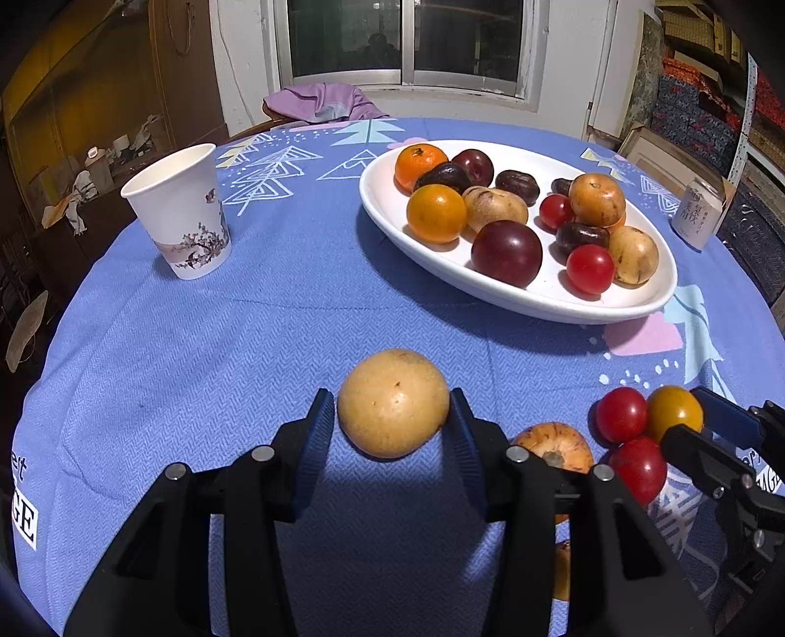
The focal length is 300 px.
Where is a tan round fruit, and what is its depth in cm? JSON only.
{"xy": [393, 399], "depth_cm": 10.2}
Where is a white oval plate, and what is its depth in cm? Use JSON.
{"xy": [546, 299], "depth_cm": 11.8}
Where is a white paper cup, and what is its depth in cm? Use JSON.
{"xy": [172, 195], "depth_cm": 13.5}
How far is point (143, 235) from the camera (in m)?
0.231
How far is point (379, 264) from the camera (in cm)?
19.1
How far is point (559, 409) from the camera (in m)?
0.125
